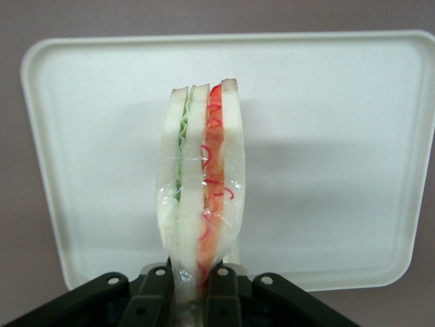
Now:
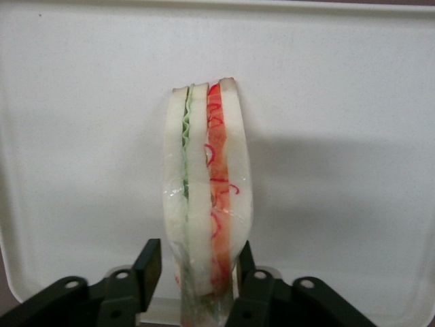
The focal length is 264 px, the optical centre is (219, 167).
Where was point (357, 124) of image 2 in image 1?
[338, 118]
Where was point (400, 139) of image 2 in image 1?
[370, 126]
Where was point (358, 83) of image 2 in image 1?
[335, 88]
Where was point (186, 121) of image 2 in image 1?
moved
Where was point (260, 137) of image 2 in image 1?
[266, 136]
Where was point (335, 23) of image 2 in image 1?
[314, 45]
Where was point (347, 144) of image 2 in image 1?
[332, 134]
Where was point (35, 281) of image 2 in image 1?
[86, 277]
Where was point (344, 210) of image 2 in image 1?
[335, 186]
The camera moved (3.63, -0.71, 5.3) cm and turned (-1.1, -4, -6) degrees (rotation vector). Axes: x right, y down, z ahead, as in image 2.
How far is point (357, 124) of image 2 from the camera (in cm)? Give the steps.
In image 1: (338, 118)
Lens distortion: small
With the camera's turn undone = (338, 118) rotated by (1.1, 4, 6) degrees = (366, 125)
Disparity in x = 366 - 357 = 9 px, too small to triangulate
Depth ≈ 19.6 cm
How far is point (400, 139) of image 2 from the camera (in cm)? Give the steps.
In image 1: (370, 126)
Lens distortion: small
With the camera's turn undone = (370, 126) rotated by (1.1, 4, 6) degrees = (400, 137)
Disparity in y = 137 - 139 = -2 px, too small to triangulate
Depth ≈ 19.7 cm
